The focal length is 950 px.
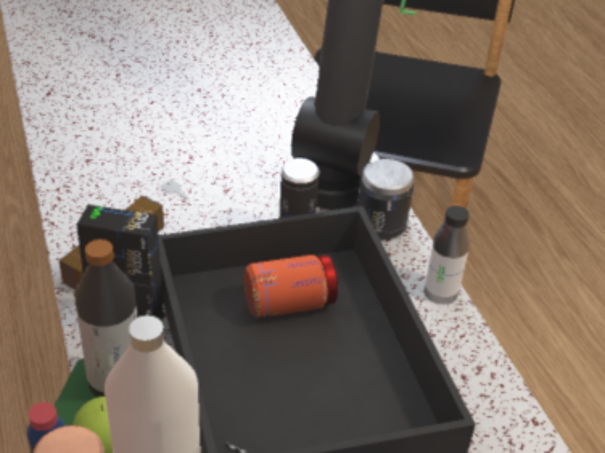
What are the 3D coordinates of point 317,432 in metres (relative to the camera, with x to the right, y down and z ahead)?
(0.019, 0.249, 1.132)

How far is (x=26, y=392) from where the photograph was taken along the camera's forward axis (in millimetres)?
2036

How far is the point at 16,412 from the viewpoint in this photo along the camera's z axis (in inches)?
78.46

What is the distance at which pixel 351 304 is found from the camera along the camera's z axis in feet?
4.286

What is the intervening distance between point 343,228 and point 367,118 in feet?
0.573

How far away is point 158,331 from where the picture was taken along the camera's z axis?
825 mm

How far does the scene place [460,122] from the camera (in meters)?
2.102

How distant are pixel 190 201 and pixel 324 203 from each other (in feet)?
0.681

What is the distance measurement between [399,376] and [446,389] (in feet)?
0.348

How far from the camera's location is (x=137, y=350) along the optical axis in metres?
0.828

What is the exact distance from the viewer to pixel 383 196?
4.495ft

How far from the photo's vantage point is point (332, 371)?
1209 mm

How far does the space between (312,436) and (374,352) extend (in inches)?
6.39

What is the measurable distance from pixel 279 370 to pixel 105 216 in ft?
0.968

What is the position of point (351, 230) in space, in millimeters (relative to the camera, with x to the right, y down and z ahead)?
(70, 6, 1370)

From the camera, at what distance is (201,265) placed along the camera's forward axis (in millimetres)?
1334

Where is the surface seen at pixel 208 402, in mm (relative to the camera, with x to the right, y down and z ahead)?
(-116, 218, 1158)
